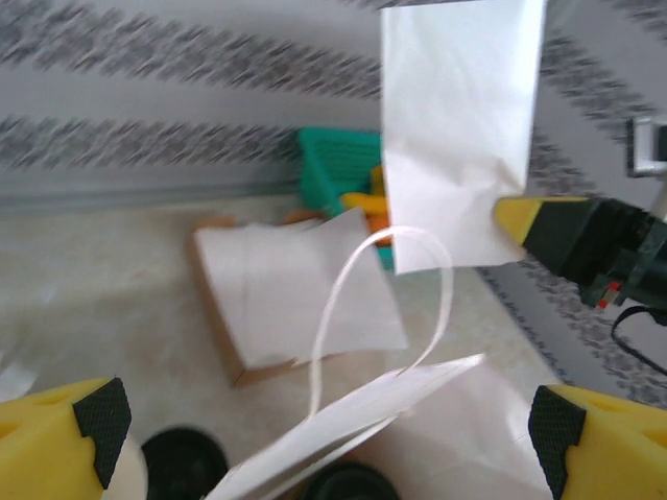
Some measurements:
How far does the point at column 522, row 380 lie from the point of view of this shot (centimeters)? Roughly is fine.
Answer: Maybe 68 centimeters.
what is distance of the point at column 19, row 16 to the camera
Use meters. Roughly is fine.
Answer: Maybe 0.37 meters.
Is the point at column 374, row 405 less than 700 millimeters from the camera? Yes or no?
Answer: Yes
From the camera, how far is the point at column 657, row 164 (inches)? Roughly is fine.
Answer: Approximately 10 inches.
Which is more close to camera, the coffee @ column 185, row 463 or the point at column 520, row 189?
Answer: That's the point at column 520, row 189.
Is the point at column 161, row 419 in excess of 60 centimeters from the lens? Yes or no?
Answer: No
